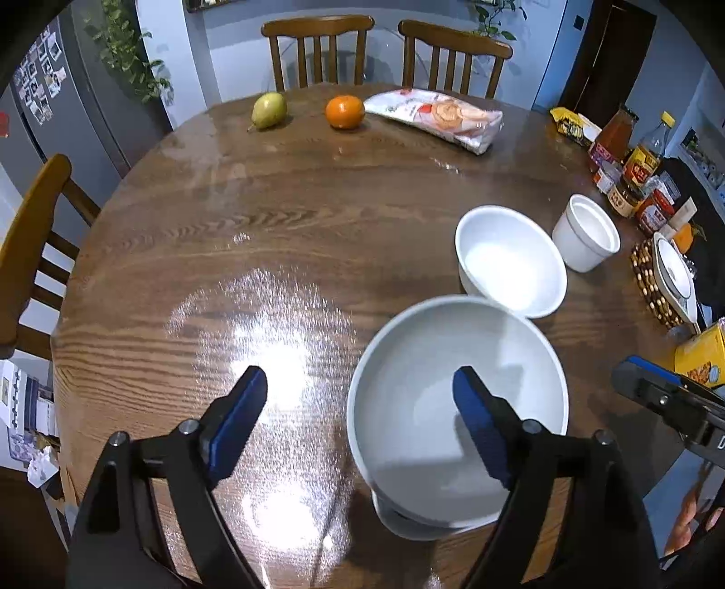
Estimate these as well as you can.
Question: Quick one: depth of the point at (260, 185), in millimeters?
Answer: 307 mm

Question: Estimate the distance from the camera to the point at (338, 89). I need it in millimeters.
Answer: 456 mm

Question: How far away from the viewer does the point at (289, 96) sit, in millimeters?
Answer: 442 mm

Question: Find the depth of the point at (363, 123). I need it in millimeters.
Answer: 382 mm

